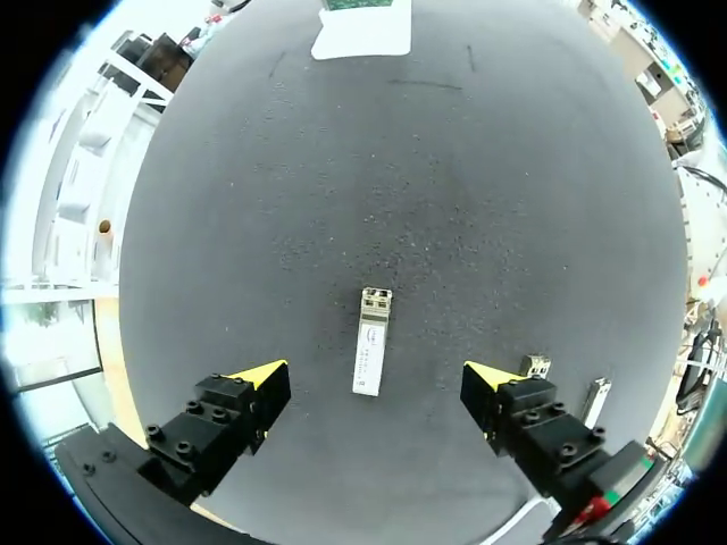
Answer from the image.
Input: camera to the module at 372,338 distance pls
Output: 118 millimeters
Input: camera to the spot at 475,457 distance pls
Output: 114 millimeters
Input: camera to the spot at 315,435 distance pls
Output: 125 millimeters
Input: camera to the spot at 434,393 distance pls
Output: 118 millimeters
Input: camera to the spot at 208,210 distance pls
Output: 136 millimeters
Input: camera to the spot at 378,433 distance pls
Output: 121 millimeters
